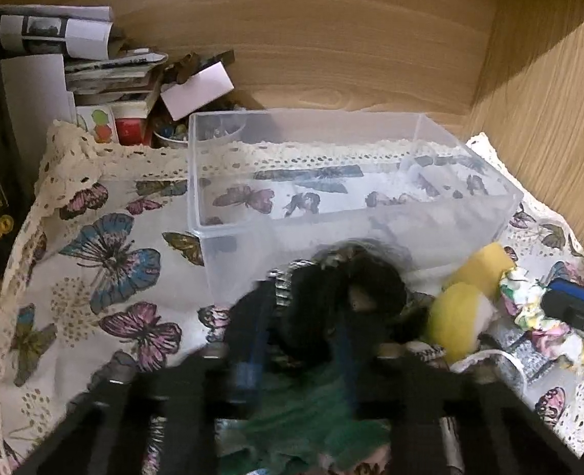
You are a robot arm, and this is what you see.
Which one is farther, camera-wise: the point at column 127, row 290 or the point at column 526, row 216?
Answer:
Between the point at column 127, row 290 and the point at column 526, row 216, the greater distance from the camera belongs to the point at column 526, row 216.
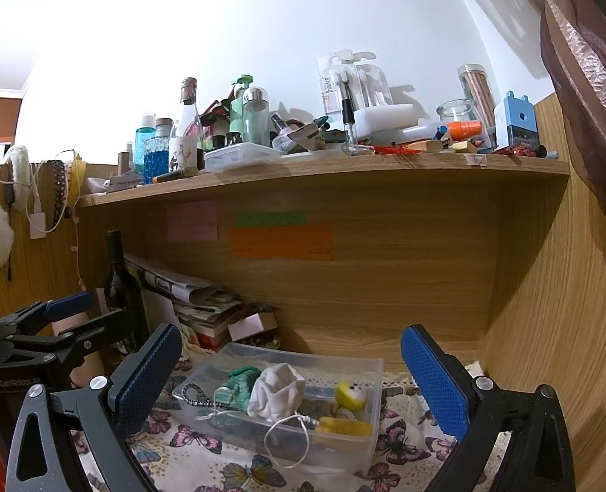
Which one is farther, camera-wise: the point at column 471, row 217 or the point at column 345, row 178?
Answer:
Between the point at column 471, row 217 and the point at column 345, row 178, the greater distance from the camera belongs to the point at column 471, row 217.
